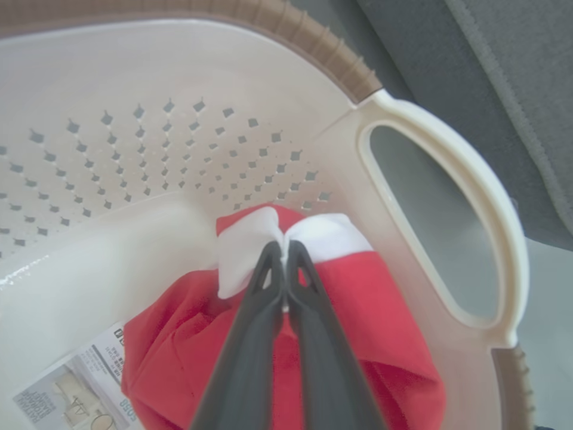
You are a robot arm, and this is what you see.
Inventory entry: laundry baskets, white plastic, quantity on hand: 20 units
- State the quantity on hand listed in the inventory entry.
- The quantity on hand is 20 units.
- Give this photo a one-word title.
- Laundry
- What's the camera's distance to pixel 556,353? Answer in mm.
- Around 444mm
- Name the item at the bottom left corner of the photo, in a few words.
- A printed paper label
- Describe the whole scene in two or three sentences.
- A gripper with two dark fingers is reaching into a white plastic basket and holding a red and white cloth. The basket has small diamond-shaped holes, a brownish rim and a looped handle, and a printed label lies on its bottom. A grey upholstered surface is visible outside the basket at the upper right.
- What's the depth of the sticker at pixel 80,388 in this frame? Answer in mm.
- Around 184mm
